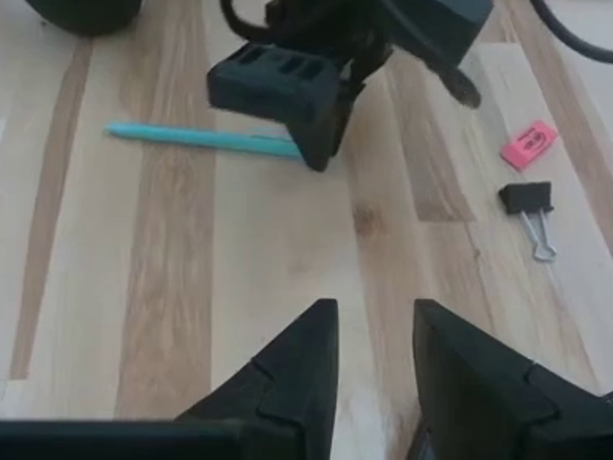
### If the robot's rightward approach in the camera view was meant to end in line with the pink eraser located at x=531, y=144, which error did it make, stopped short or overshot?
Stopped short.

### Which direction in the picture, right or left, would the binder clip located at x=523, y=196 travel if it were pushed directly away from the gripper?
Right.

